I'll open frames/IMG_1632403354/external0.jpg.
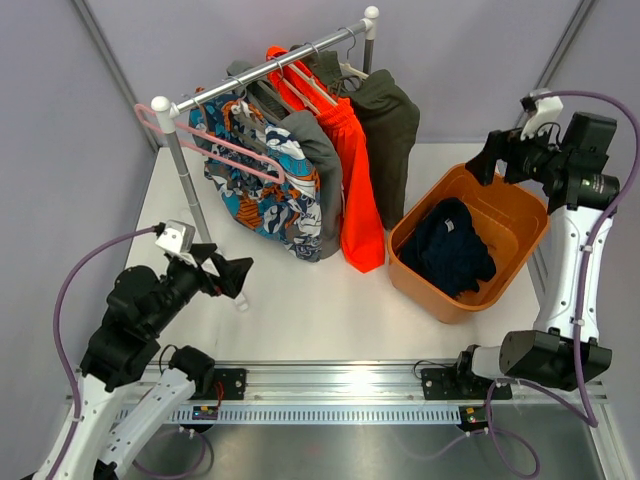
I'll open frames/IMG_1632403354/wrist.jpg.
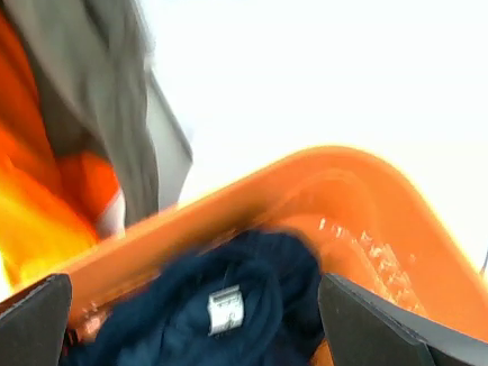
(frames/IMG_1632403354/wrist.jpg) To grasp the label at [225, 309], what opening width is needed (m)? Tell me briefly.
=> The label at [225, 309]: about 0.029 meters.
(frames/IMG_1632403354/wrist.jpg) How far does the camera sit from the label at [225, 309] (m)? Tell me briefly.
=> Its depth is about 0.379 meters.
